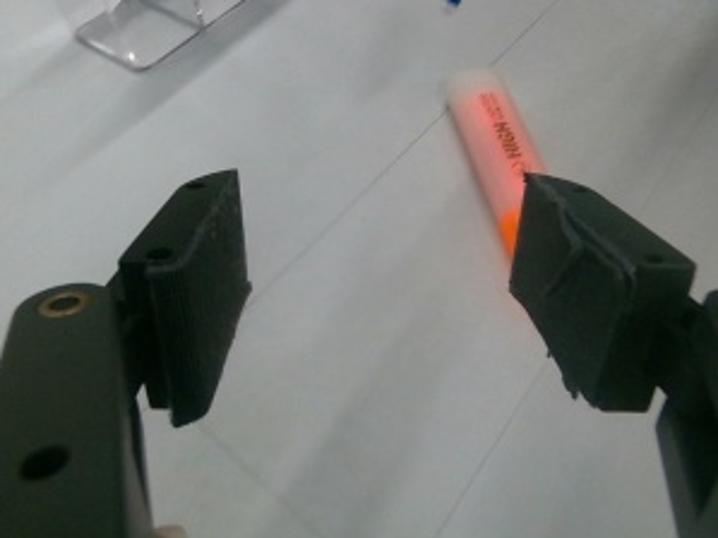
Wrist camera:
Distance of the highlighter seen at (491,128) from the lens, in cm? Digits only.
20.7
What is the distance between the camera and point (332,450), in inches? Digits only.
6.2
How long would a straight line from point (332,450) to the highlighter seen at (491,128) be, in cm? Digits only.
13.6
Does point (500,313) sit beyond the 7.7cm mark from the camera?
Yes
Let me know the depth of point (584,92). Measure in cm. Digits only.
23.9
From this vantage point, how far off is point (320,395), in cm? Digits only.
16.6
